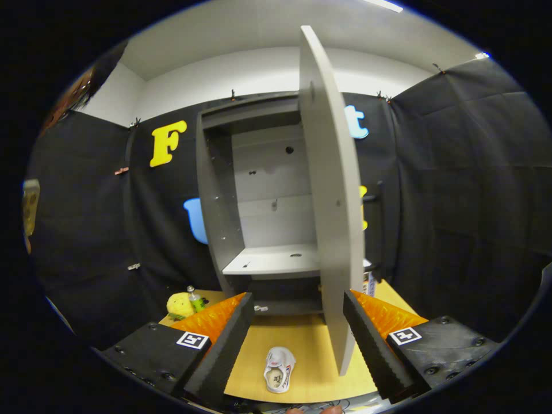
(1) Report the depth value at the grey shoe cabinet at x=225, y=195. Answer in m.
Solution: 0.694 m
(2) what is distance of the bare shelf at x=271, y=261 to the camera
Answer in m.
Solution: 0.604 m
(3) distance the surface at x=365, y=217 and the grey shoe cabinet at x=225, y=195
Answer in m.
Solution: 0.825 m
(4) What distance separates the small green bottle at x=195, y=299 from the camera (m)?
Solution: 0.634 m
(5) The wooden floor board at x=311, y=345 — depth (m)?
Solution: 0.446 m
